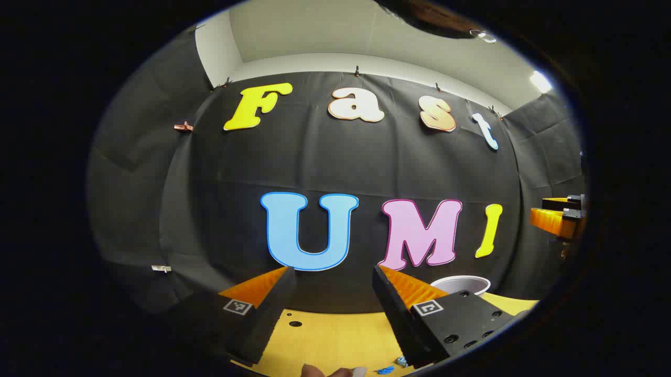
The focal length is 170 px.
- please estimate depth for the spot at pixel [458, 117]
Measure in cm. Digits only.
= 59
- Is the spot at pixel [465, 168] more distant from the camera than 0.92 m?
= no
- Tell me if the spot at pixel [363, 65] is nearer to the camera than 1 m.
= yes
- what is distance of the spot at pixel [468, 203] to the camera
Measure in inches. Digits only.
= 21
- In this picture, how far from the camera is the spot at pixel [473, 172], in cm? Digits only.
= 55
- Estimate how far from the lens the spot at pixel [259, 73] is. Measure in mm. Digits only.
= 611
